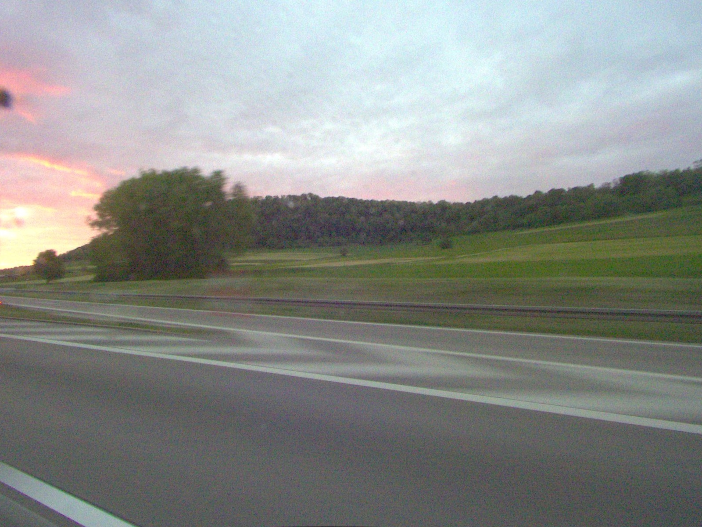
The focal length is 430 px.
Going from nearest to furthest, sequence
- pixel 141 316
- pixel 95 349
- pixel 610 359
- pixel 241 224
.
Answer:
pixel 610 359 → pixel 95 349 → pixel 141 316 → pixel 241 224

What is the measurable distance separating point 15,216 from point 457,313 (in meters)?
13.5

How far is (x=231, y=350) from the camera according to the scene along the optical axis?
29.8 ft

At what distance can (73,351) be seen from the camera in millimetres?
8884

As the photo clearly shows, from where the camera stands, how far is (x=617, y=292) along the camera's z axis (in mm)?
16739

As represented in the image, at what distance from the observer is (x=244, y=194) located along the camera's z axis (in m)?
69.6

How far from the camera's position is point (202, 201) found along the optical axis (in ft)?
228

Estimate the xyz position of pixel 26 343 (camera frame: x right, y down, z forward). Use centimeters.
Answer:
(-784, 185, 994)

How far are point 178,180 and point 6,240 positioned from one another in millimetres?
68897

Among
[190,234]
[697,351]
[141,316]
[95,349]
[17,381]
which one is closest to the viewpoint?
[17,381]

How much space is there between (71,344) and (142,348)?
6.69 feet

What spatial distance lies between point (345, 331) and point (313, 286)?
1438 cm

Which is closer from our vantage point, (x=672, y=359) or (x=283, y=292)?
(x=672, y=359)

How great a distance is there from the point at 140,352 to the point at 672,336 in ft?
49.4

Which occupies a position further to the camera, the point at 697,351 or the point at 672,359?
the point at 697,351

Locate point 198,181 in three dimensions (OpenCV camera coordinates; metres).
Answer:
(-26.45, -13.64, 73.60)

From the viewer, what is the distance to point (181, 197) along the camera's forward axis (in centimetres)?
6624

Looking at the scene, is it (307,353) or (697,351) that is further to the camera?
(697,351)

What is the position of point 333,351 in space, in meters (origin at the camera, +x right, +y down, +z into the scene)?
(-0.37, 1.77, 8.98)

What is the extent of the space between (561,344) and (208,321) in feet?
38.8

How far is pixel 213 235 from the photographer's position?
75562 millimetres

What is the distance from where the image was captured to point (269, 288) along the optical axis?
94.9 feet

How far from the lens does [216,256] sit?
70.0 m
